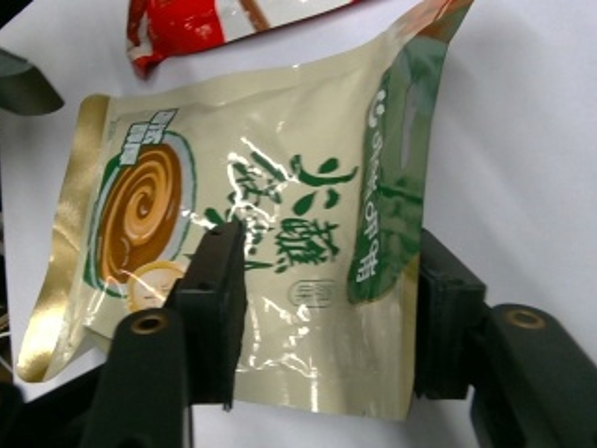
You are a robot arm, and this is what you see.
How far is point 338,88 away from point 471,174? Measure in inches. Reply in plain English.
The straight-line distance between point 338,88 and point 471,174 is 2.4 inches.
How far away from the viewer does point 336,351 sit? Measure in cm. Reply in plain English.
Point 336,351 has a depth from the camera of 12.1 centimetres.
